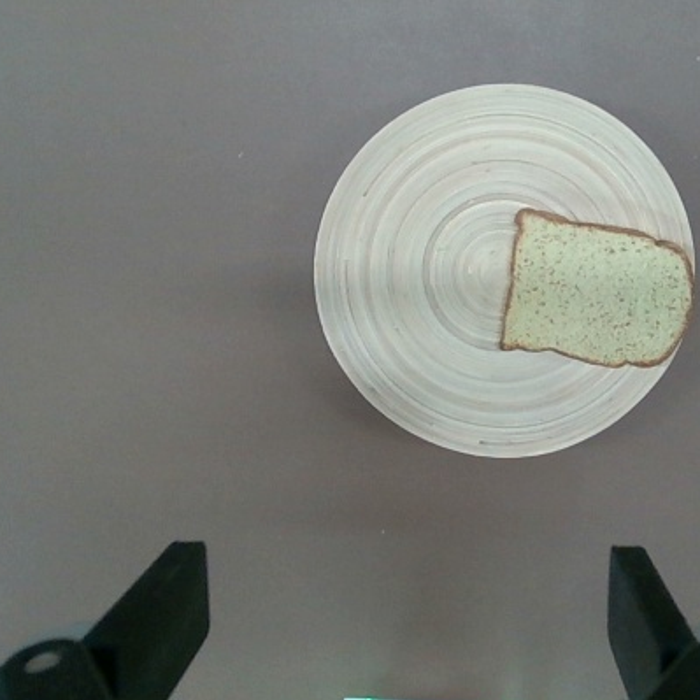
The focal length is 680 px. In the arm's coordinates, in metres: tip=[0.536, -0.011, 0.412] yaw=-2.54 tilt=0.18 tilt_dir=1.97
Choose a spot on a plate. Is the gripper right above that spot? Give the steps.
Plate: at (411, 269)
Going straight down, the gripper lands at: (459, 246)
Error right in the image ≈ -0.040 m
Error up in the image ≈ -0.017 m
Image right, in the arm's axes = (cos(yaw), sin(yaw)) = (cos(-2.54), sin(-2.54)) = (-0.824, -0.566)
Image up, in the arm's axes = (-sin(yaw), cos(yaw)) = (0.566, -0.824)
Move = error right * image right + error up * image up = -0.040 * (-0.824, -0.566) + (-0.017) * (0.566, -0.824) = (0.023, 0.037) m
Target = tip + move = (0.536, -0.011) + (0.023, 0.037) = (0.559, 0.026) m
Distance to move = sqrt(0.023^2 + 0.037^2) = 0.044 m
Lined up (within 0.02 m)? 0.044 >= 0.02, so no
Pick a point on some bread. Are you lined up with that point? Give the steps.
Bread: at (599, 293)
Going straight down, the gripper lands at: (459, 246)
Error right in the image ≈ 0.109 m
Error up in the image ≈ -0.032 m
Image right, in the arm's axes = (cos(yaw), sin(yaw)) = (cos(-2.54), sin(-2.54)) = (-0.824, -0.566)
Image up, in the arm's axes = (-sin(yaw), cos(yaw)) = (0.566, -0.824)
Move = error right * image right + error up * image up = 0.109 * (-0.824, -0.566) + (-0.032) * (0.566, -0.824) = (-0.108, -0.035) m
Target = tip + move = (0.536, -0.011) + (-0.108, -0.035) = (0.428, -0.046) m
Distance to move = sqrt((-0.108)^2 + (-0.035)^2) = 0.114 m
Lined up (within 0.02 m)? 0.114 >= 0.02, so no
